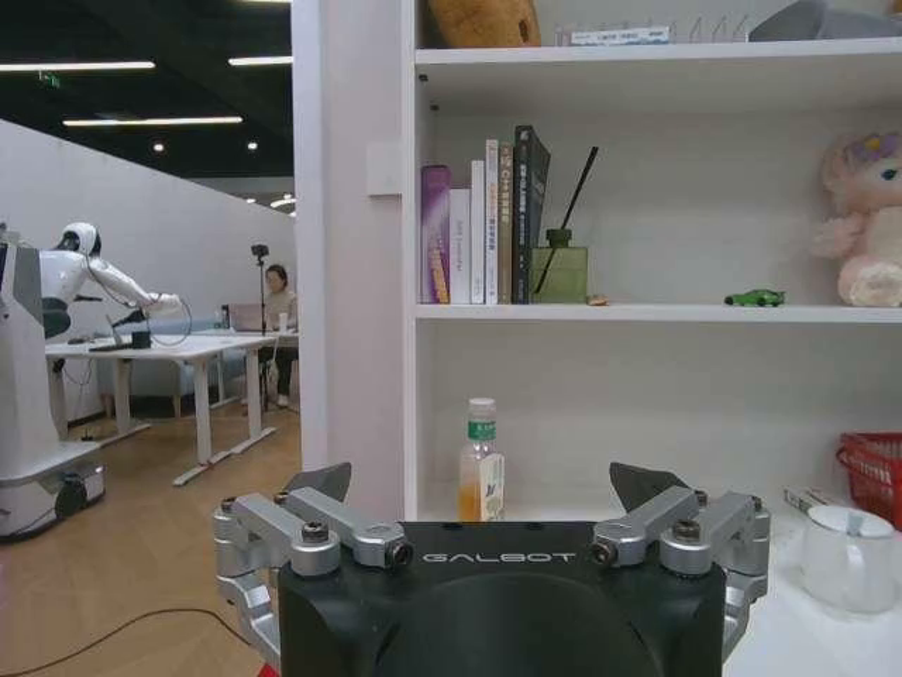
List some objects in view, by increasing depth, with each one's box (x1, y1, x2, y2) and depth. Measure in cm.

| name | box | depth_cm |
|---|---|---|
| white table | [724, 504, 902, 677] | 59.7 |
| green toy car | [724, 289, 785, 307] | 78.1 |
| white book | [485, 140, 499, 305] | 79.0 |
| white book | [569, 27, 671, 47] | 79.4 |
| white book | [471, 159, 485, 305] | 79.8 |
| plastic juice bottle | [458, 398, 505, 522] | 80.2 |
| black book | [512, 126, 550, 305] | 80.9 |
| purple book | [420, 165, 451, 305] | 81.4 |
| white book | [450, 189, 471, 305] | 81.4 |
| pink plush toy | [813, 133, 902, 307] | 85.7 |
| green diffuser bottle | [530, 228, 588, 303] | 86.4 |
| red plastic basket | [837, 433, 902, 530] | 86.8 |
| white table | [45, 334, 275, 487] | 313.3 |
| laptop | [228, 303, 262, 333] | 438.5 |

